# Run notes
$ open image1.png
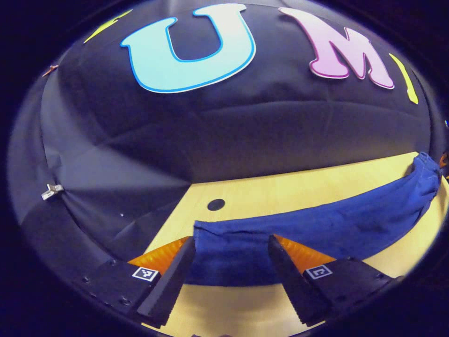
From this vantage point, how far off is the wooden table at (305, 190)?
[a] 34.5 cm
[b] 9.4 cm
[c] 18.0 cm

a

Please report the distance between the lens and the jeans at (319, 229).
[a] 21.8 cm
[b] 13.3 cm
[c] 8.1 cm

a

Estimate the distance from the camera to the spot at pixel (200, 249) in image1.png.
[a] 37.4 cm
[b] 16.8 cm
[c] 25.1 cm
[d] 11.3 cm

c

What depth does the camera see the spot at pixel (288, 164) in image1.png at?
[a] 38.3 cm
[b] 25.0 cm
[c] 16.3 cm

a

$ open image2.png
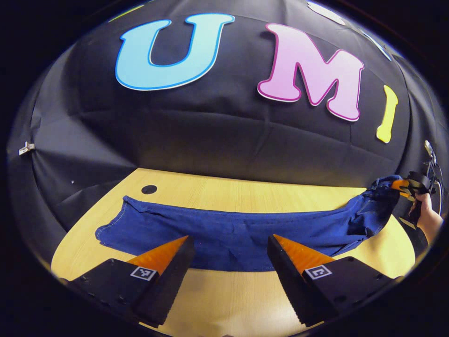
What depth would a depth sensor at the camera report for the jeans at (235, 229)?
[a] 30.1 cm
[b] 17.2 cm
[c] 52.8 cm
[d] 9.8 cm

a

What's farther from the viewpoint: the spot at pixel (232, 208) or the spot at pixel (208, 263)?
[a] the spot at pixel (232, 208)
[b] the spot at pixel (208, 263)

a

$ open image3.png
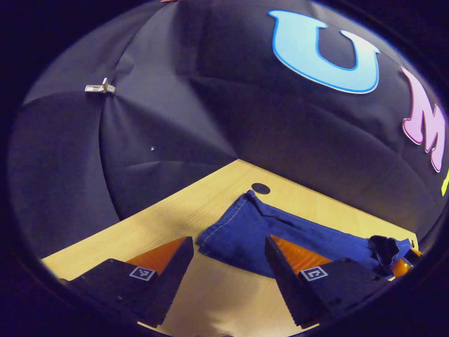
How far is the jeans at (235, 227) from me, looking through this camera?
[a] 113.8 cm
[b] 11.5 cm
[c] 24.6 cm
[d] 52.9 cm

c

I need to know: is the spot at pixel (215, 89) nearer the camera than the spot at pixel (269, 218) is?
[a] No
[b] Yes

a

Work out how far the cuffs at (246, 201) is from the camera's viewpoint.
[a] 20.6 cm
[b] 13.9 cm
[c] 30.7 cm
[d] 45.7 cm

c

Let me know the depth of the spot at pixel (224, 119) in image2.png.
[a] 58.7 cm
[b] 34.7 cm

b

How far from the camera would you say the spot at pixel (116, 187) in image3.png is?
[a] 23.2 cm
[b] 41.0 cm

b

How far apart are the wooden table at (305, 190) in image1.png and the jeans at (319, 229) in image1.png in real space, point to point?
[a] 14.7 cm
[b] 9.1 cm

a

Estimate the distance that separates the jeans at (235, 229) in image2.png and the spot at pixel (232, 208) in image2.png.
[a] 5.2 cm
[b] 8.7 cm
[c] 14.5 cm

b

